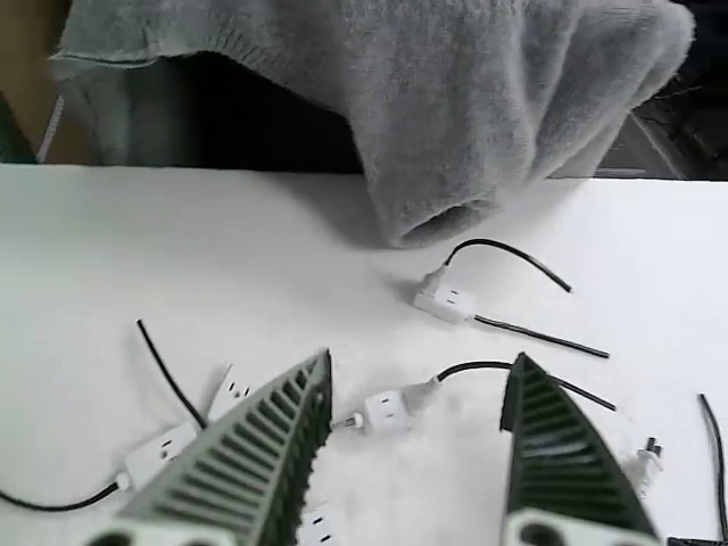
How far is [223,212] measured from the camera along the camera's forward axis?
0.472 m

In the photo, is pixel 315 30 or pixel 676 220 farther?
pixel 676 220

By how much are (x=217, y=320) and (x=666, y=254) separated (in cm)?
45.2

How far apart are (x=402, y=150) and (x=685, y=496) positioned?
0.353 m

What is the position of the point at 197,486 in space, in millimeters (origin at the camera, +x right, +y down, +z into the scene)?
(-26, 36, 86)

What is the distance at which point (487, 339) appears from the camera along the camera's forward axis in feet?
1.465

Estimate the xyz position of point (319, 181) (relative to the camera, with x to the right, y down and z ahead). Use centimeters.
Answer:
(-3.5, -8.5, 51.0)

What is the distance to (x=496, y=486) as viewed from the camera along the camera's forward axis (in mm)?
384

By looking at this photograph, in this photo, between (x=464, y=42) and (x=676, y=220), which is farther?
(x=676, y=220)

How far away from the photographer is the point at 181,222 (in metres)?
0.459

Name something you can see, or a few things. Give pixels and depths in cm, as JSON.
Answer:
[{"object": "white outlet socket", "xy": [387, 411], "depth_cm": 39.7}, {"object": "loose plug", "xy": [643, 461], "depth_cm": 40.7}]

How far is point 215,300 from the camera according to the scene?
42.7 cm

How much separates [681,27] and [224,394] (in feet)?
1.428

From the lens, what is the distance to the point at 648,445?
0.417 m

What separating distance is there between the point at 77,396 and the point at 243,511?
34.5 centimetres

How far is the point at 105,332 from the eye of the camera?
1.309 ft

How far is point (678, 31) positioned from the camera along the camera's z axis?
1.267 ft

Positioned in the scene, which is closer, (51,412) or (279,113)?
(51,412)
